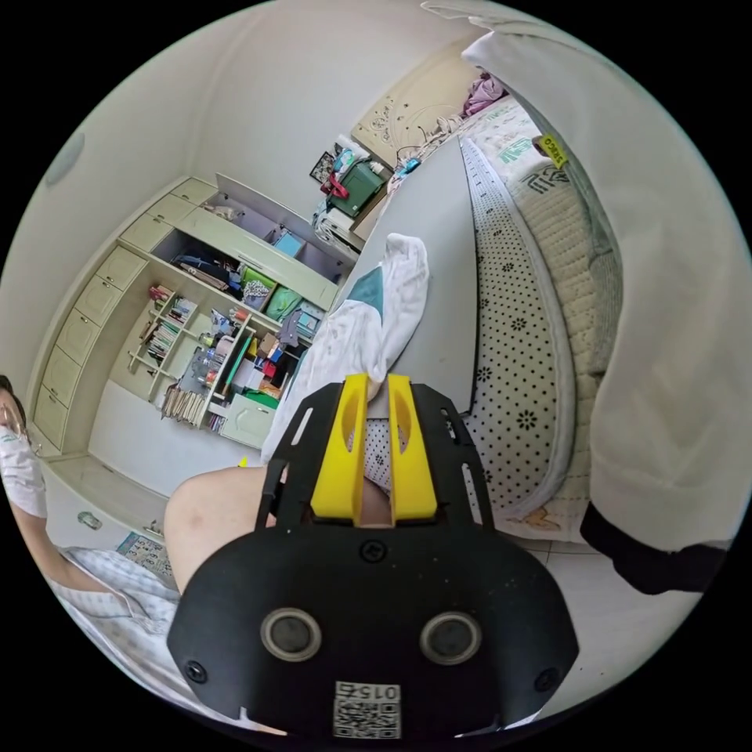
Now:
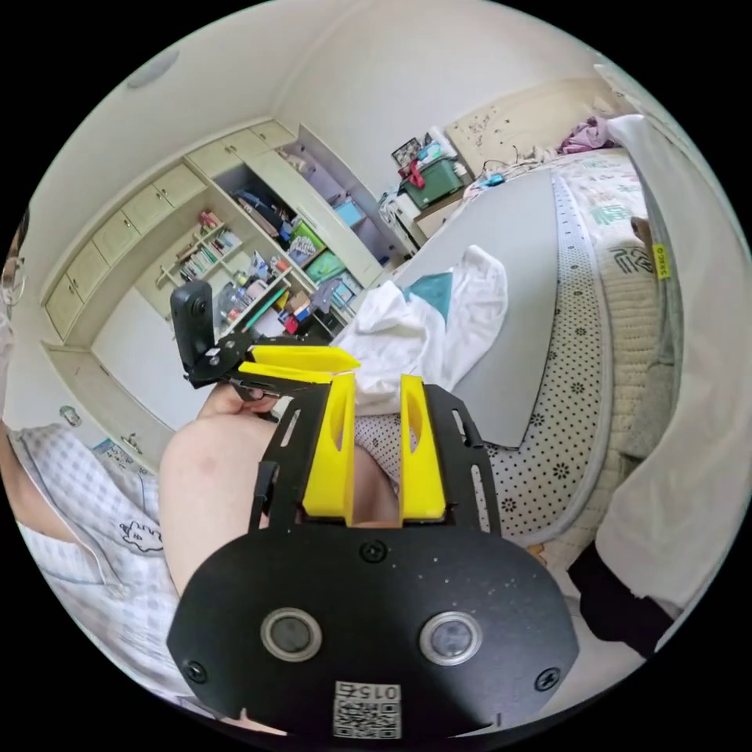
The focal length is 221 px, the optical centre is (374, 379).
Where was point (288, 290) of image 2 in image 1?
[255, 336]
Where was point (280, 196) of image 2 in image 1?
[218, 249]
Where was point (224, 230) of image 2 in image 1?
[177, 299]
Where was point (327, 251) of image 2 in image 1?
[279, 287]
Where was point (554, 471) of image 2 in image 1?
[519, 422]
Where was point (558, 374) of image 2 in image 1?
[495, 319]
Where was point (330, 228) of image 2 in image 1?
[276, 264]
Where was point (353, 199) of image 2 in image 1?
[288, 229]
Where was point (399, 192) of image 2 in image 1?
[328, 208]
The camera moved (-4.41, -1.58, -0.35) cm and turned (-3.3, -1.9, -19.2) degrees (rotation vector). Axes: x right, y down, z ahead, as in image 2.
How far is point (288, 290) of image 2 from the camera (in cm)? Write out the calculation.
In image 1: (255, 336)
Lens distortion: too large to triangulate
Depth by eye ≈ 204.8 cm
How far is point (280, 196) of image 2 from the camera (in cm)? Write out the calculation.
In image 1: (218, 249)
Lens distortion: too large to triangulate
Depth by eye ≈ 164.0 cm
